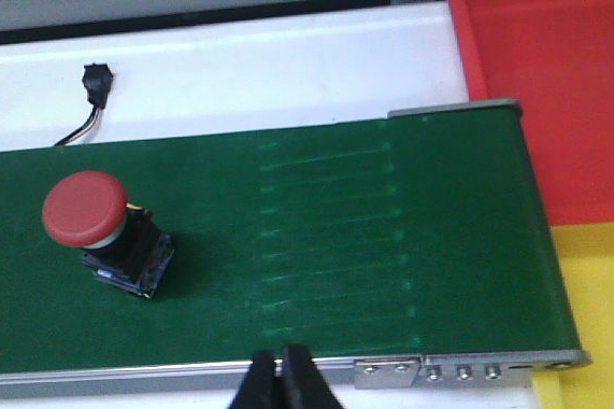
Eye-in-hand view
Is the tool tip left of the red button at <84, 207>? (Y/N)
N
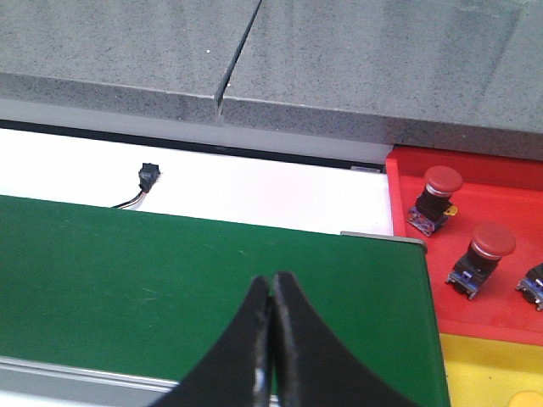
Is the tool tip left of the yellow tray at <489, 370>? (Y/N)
Y
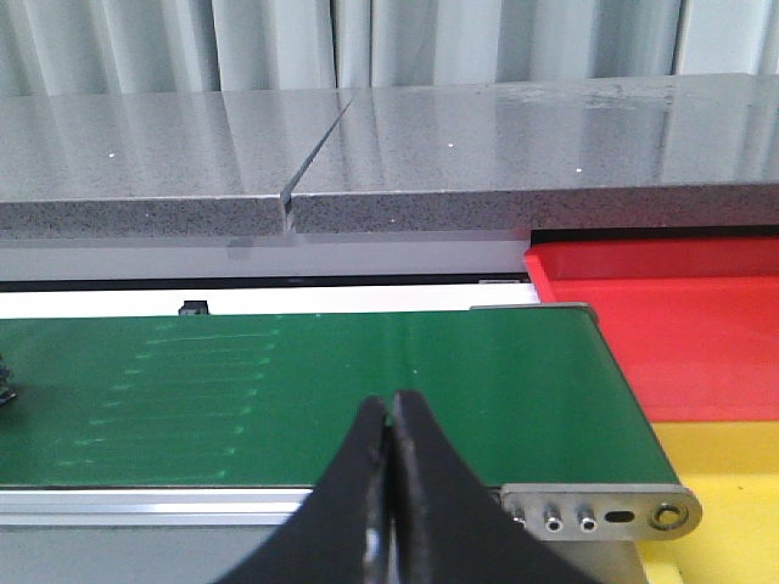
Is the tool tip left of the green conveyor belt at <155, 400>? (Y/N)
N
